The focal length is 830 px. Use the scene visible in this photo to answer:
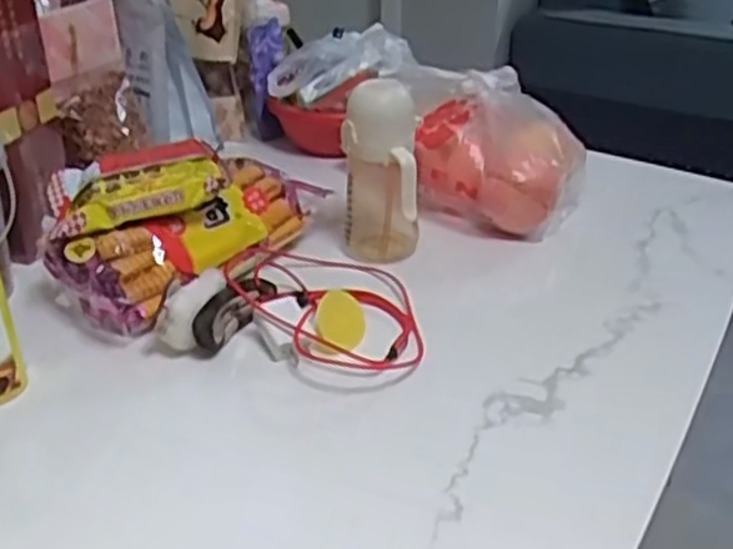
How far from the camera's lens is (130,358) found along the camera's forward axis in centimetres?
69.8

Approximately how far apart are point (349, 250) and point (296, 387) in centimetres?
21.8

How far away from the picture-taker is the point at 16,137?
2.612ft

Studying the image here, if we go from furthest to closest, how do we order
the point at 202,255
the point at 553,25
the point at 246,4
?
the point at 553,25 > the point at 246,4 > the point at 202,255

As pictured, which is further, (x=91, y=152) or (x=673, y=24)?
(x=673, y=24)

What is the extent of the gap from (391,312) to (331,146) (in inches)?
14.34

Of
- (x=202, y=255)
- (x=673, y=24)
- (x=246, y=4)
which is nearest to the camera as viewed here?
(x=202, y=255)

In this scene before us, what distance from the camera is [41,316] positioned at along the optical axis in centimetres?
74.5

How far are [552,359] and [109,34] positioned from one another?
0.616 metres

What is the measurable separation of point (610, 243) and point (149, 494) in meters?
0.549

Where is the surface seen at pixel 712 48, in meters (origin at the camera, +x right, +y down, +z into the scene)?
(0.912, -0.598, 2.205)

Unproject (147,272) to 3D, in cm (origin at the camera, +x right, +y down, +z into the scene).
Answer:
(-19.2, -0.2, 72.5)

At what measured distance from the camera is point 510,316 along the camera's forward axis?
0.881m

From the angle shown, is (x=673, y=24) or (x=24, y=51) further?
(x=673, y=24)

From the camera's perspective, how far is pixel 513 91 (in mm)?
883

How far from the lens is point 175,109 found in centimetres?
101.6

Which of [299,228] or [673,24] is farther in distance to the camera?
[673,24]

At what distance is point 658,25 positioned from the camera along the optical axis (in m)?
2.234

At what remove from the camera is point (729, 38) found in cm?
220.3

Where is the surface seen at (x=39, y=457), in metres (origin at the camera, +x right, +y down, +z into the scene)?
(-0.246, 0.138, 0.619)

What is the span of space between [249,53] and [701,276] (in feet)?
2.065

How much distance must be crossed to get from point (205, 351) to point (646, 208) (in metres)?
0.518

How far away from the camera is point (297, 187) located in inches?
33.91
